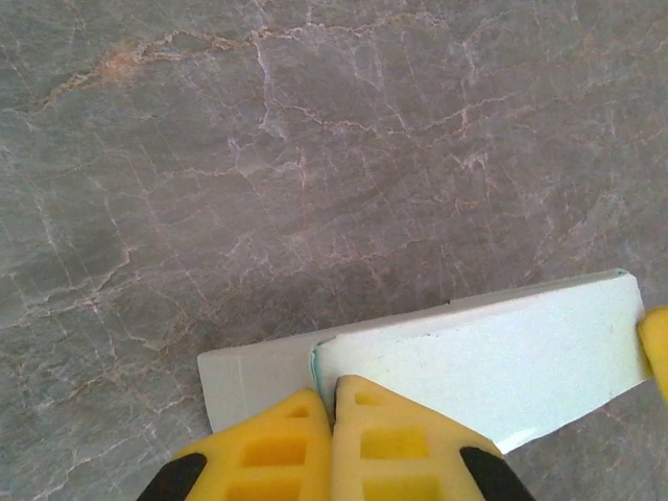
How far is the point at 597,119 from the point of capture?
0.347 meters

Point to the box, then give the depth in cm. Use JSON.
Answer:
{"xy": [501, 356], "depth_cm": 12.0}

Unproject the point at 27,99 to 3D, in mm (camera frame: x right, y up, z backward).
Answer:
(-107, 54, -144)

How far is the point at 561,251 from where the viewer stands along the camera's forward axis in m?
0.315

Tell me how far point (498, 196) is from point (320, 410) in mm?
239

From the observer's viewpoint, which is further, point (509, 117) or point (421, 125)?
point (509, 117)

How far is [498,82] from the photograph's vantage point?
27.9cm

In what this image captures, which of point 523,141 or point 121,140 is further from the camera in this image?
point 523,141

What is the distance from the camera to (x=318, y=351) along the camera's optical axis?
0.301ft

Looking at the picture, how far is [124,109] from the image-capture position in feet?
0.526

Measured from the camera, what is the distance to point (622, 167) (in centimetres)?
36.8

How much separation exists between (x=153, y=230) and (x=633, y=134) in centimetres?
42.7

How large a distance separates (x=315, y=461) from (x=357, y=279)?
15.7cm

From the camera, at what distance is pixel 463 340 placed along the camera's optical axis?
11.3 cm

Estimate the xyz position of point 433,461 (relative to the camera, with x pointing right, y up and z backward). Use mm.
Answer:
(16, -31, -61)

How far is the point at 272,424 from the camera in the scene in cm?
7.4

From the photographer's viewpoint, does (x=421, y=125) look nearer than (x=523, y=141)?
Yes

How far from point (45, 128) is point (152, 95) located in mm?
41
